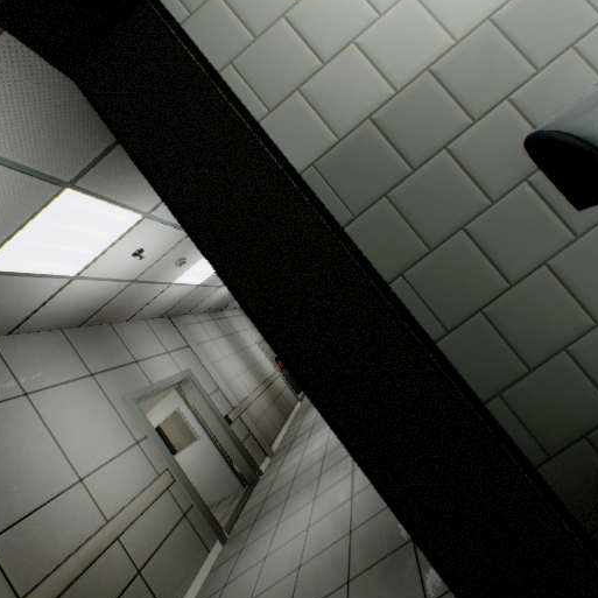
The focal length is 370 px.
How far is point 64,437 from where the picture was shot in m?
3.79

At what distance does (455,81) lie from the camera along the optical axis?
48.6 inches

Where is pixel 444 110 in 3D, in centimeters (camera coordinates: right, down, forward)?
(49, -64, 124)

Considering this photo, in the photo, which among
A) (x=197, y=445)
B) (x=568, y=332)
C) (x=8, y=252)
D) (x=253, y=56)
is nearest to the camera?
(x=568, y=332)

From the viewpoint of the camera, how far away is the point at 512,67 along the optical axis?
1204 millimetres

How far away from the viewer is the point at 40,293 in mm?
3675

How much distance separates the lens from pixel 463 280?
1238 mm

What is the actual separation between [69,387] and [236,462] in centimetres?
309

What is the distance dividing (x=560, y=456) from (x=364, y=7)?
1645mm

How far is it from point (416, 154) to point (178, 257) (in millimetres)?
4345

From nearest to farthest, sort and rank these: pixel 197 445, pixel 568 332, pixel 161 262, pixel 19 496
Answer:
pixel 568 332 → pixel 19 496 → pixel 161 262 → pixel 197 445

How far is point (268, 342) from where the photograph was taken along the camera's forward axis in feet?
2.34

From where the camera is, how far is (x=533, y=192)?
1199mm

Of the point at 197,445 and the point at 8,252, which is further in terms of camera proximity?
the point at 197,445

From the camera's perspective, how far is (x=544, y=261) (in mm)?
1197

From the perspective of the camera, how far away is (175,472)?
4.70 metres

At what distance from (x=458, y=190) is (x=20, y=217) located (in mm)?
2917

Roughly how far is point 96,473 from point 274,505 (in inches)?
80.8

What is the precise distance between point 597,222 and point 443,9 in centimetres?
87

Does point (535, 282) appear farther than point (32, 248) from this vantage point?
No

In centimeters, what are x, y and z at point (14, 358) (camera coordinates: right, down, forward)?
(-292, 60, 389)

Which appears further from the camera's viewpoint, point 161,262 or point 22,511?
point 161,262

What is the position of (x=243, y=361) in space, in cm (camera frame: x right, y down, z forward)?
(-133, 149, 897)
